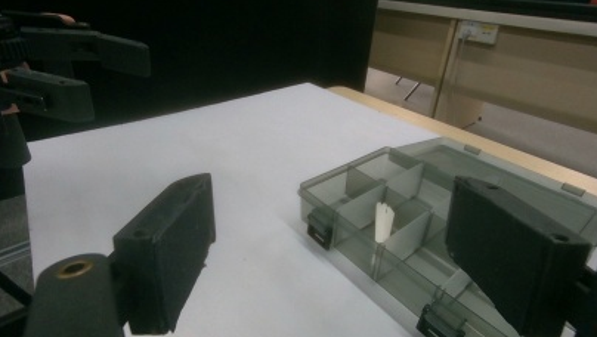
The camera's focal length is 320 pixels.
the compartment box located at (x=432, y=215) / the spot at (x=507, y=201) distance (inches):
7.9
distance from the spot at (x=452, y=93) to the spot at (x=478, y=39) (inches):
12.8
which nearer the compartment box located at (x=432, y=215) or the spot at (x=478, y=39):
compartment box located at (x=432, y=215)
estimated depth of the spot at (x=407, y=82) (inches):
109.2
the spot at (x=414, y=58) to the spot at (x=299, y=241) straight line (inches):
68.9
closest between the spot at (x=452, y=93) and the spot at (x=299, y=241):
spot at (x=299, y=241)
